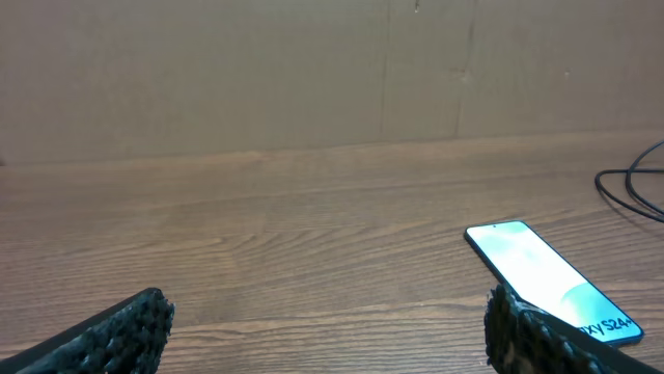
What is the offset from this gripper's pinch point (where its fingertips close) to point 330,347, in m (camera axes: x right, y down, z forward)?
(-0.001, 0.094, 0.173)

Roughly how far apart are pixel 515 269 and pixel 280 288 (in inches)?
9.05

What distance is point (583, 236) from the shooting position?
0.383 meters

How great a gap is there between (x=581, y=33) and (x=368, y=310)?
2.021 feet

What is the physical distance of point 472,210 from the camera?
43.4 centimetres

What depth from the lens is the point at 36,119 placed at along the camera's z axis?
21.61 inches

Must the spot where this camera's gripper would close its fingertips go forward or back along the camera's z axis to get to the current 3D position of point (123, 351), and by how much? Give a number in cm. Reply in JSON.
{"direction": "back", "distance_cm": 1.8}

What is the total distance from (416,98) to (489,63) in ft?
0.452

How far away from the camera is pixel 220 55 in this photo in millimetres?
535

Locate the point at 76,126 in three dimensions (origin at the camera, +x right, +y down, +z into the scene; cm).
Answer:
(-43.1, -10.3, 56.0)

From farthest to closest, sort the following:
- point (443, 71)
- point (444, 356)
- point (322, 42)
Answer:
point (443, 71) > point (322, 42) > point (444, 356)

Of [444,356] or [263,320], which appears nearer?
[444,356]

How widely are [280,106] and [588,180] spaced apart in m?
0.495

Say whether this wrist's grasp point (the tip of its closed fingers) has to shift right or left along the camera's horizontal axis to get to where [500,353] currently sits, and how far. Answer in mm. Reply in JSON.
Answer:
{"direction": "right", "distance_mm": 47}

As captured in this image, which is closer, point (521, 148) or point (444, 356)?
point (444, 356)

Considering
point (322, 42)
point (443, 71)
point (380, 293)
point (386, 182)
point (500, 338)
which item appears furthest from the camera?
point (443, 71)

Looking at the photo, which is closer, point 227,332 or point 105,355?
point 105,355

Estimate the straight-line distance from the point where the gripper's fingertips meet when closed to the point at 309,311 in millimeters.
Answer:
220

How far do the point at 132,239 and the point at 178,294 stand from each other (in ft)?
0.407

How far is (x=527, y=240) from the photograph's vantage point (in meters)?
0.364

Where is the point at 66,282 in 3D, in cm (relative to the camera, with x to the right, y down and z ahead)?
(-26.8, 9.5, 33.6)

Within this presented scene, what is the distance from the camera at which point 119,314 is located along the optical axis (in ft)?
0.248

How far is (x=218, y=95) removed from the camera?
562 mm

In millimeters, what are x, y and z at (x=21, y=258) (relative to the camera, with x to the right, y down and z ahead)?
(-345, 78, 369)

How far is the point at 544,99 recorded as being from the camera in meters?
0.630

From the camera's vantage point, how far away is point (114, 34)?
0.504 meters

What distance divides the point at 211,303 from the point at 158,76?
40.3cm
